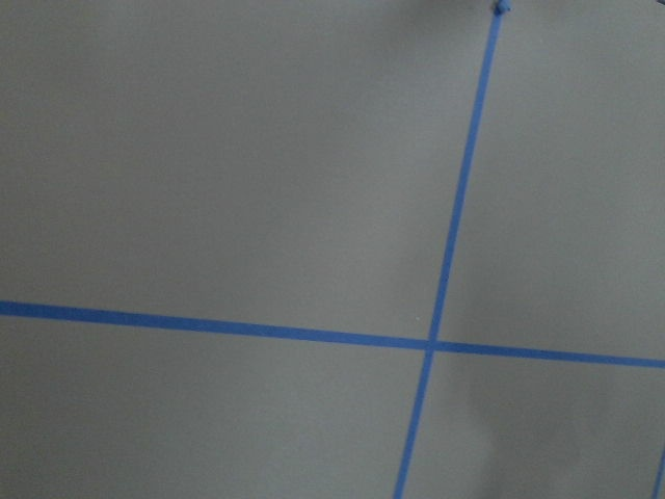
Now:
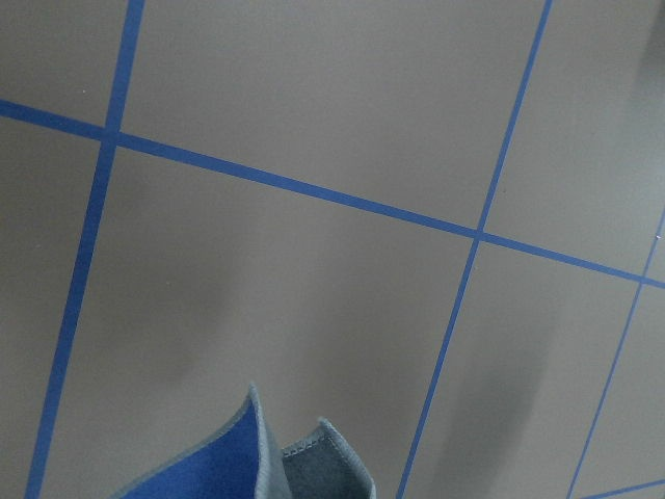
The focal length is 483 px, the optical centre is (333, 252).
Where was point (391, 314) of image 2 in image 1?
[639, 456]
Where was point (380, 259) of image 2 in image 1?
[630, 411]
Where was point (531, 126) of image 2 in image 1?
out of view
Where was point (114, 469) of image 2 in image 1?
out of view
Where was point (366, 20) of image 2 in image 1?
[612, 229]
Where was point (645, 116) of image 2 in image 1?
out of view
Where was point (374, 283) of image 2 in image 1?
[626, 432]
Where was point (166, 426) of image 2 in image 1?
out of view
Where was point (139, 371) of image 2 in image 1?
out of view
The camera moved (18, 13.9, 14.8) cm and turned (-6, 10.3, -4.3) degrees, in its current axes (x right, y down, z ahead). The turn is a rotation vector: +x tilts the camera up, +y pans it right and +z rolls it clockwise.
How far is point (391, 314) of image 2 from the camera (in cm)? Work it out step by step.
In image 1: (639, 456)
Lens distortion: small
Corrected for the turn = (639, 456) rotated by (6, -10.3, 4.3) degrees = (508, 401)
Parallax in x = 508 − 391 = 117 px
Pixels from centre = 508 − 333 = 175 px
Depth = (focal length × move right − pixels from centre × move ahead) / parallax = (483 × 18 − 175 × 14.8) / 117 = (8694 − 2590) / 117 = 6104 / 117 = 52.2 cm
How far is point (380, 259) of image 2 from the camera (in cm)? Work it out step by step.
In image 1: (630, 411)
Lens distortion: small
Corrected for the turn = (630, 411) rotated by (6, -10.3, 4.3) degrees = (506, 362)
Parallax in x = 506 − 380 = 126 px
Pixels from centre = 506 − 333 = 173 px
Depth = (focal length × move right − pixels from centre × move ahead) / parallax = (483 × 18 − 173 × 14.8) / 126 = (8694 − 2560.4) / 126 = 6133.6 / 126 = 48.7 cm
